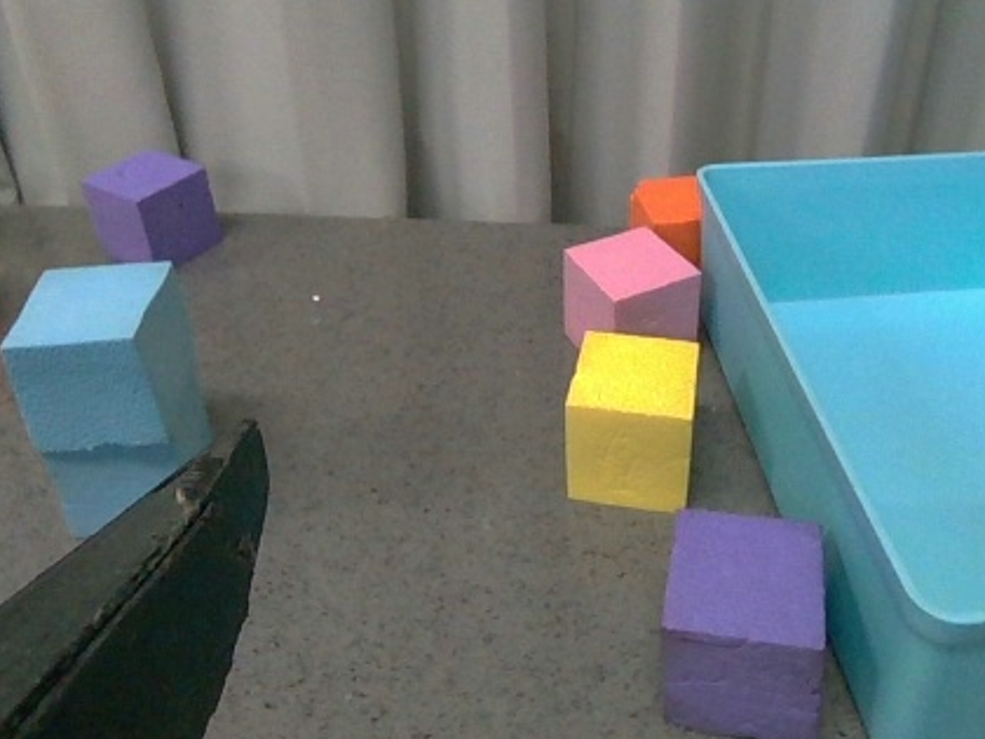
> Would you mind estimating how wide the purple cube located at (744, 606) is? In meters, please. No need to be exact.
0.06 m
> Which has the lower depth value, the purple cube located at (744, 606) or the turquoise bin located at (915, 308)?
The purple cube
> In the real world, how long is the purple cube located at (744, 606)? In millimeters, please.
80 mm
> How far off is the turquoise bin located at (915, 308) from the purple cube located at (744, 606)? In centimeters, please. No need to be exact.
32 cm
